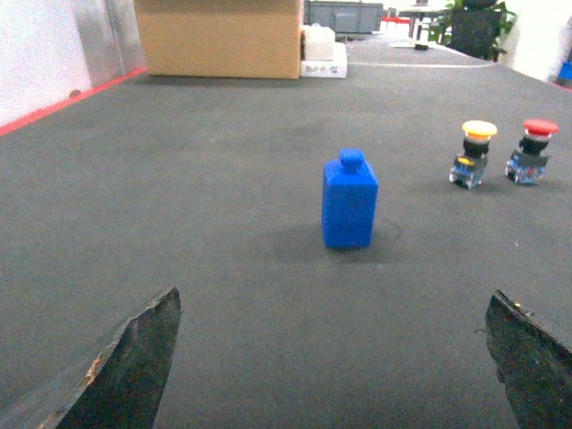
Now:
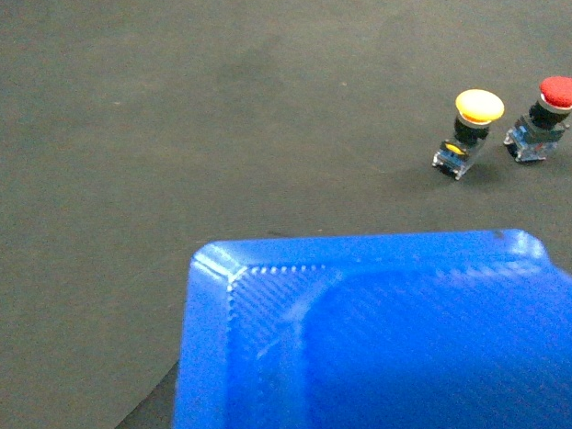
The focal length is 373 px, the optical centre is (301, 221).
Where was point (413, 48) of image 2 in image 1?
[431, 128]
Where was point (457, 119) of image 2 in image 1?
[465, 140]
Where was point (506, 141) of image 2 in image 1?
[506, 171]
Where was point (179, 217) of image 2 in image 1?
[256, 193]
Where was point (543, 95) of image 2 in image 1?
[526, 130]
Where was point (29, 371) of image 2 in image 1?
[144, 256]
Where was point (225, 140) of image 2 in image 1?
[290, 161]
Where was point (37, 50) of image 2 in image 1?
[154, 115]
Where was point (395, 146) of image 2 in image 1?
[420, 171]
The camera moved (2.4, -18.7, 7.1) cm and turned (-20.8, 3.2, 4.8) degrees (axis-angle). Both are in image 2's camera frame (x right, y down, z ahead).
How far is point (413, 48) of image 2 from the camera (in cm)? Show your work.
In image 1: (431, 128)
Lens distortion: small
With the camera's turn undone = (431, 128) rotated by (20.8, -3.2, -4.8) degrees = (414, -47)
Shift in y = -47 - 48 = -95 px
Pixels from centre = -47 - 221 = -268 px
Depth = (focal length · move down - pixels from centre · move ahead) / shift = (373 · (-18.7) - (-268) · 7.1) / (-95) = (-6975.1 - (-1902.8)) / (-95) = -5072.3 / (-95) = 53.4 cm
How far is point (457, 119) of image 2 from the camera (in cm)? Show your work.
In image 1: (465, 140)
Lens distortion: small
With the camera's turn undone = (465, 140) rotated by (20.8, -3.2, -4.8) degrees = (451, -33)
Shift in y = -33 - 119 = -152 px
Pixels from centre = -33 - 221 = -254 px
Depth = (focal length · move down - pixels from centre · move ahead) / shift = (373 · (-18.7) - (-254) · 7.1) / (-152) = (-6975.1 - (-1803.4)) / (-152) = -5171.7 / (-152) = 34.0 cm
